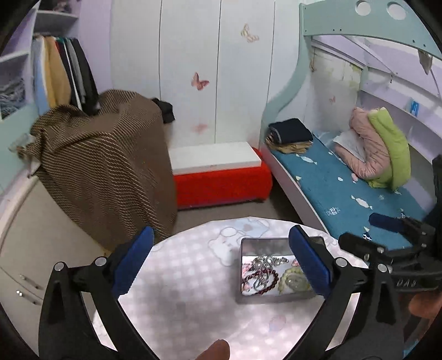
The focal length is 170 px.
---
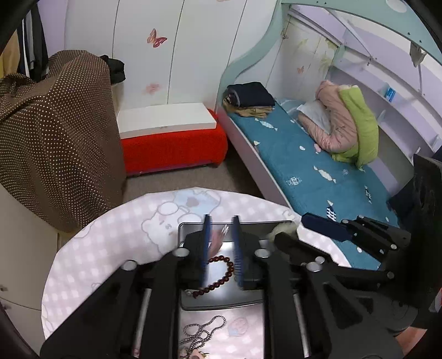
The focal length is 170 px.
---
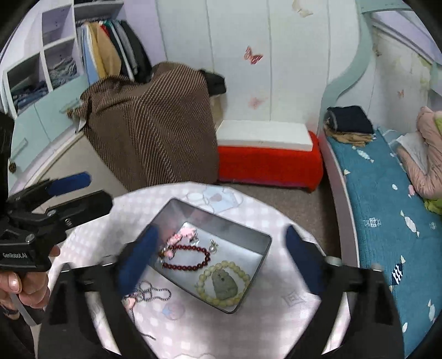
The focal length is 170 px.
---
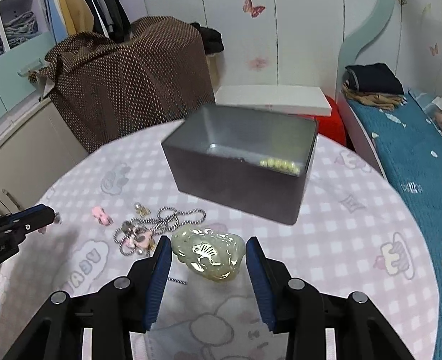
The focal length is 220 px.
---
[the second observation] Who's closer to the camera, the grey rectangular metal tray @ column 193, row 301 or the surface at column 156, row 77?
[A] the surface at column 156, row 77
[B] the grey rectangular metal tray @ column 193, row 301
B

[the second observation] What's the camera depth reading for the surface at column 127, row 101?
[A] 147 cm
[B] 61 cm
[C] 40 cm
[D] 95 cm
D

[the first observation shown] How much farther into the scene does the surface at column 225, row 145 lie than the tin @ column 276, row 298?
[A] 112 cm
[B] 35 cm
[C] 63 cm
A

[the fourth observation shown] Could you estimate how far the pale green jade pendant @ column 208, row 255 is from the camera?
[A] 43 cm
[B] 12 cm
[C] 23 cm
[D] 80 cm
B

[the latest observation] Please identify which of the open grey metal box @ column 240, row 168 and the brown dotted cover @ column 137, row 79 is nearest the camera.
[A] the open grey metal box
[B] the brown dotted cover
A

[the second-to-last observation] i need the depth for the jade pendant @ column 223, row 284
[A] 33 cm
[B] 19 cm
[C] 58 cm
B

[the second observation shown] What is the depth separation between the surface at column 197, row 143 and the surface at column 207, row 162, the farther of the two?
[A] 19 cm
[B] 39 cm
A

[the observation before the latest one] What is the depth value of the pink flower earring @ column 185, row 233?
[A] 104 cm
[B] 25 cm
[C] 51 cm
B

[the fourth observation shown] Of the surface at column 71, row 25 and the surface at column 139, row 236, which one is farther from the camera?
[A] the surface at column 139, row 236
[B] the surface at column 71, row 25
B

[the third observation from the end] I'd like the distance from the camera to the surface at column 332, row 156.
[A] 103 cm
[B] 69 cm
A

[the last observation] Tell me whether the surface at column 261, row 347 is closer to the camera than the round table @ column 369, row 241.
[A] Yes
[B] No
A

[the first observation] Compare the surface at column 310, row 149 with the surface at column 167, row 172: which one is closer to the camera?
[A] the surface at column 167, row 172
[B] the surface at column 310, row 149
A

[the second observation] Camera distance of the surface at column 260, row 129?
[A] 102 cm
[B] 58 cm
A

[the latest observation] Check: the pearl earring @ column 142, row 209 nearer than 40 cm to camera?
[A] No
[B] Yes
B

